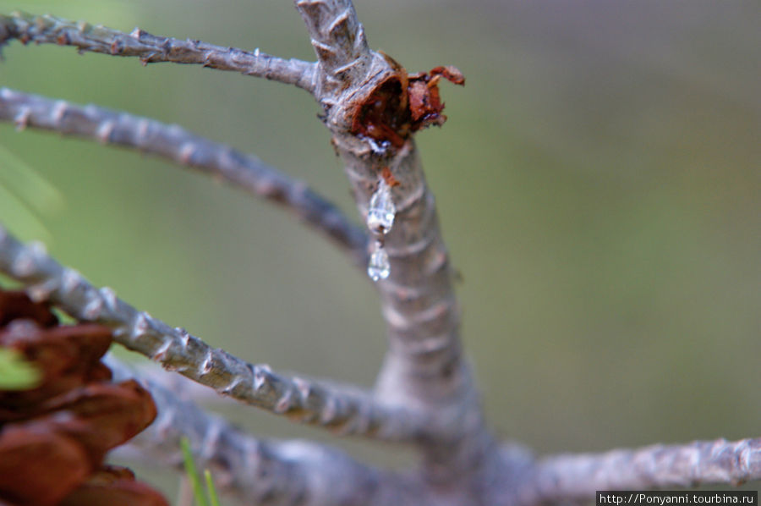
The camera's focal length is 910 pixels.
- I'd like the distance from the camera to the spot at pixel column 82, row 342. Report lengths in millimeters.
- About 108mm.
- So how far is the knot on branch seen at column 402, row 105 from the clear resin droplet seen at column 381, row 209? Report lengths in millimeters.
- Somewhere around 16mm.
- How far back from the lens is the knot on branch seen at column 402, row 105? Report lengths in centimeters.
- 13cm, roughly.
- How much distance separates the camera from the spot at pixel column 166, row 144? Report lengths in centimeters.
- Estimated at 18cm.
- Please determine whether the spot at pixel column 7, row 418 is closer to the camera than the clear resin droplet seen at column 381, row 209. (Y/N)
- Y
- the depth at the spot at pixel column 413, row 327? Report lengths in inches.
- I'd estimate 7in.
